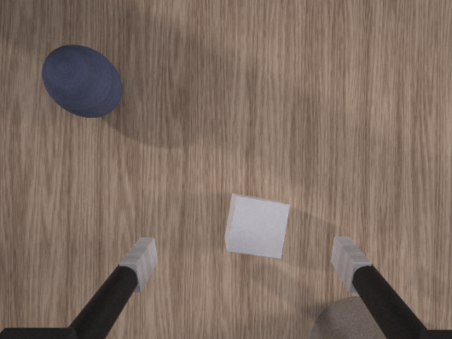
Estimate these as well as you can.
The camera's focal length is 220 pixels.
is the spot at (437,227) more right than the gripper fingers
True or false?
true
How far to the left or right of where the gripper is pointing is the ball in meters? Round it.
left 0.09m
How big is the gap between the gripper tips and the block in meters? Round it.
0.02m
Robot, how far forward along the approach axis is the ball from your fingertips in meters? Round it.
0.03m
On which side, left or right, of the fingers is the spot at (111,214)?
left
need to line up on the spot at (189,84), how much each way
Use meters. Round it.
left 0.04m; up 0.09m
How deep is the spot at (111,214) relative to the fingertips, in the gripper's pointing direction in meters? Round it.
0.04m
